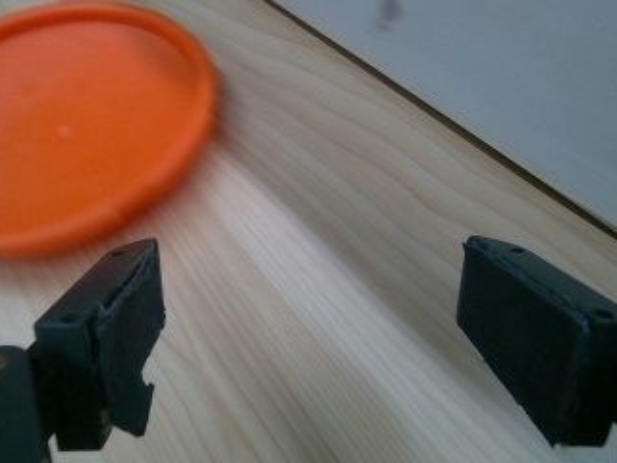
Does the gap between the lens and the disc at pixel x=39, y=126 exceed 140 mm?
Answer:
yes
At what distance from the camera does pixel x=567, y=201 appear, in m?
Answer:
0.17 m or so.
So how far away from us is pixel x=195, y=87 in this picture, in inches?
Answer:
The camera is 8 in from pixel x=195, y=87.
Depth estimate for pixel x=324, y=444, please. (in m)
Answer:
0.13 m from the camera.
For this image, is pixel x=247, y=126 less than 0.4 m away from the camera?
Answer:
yes
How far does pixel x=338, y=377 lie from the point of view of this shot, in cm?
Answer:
Depth: 14 cm.
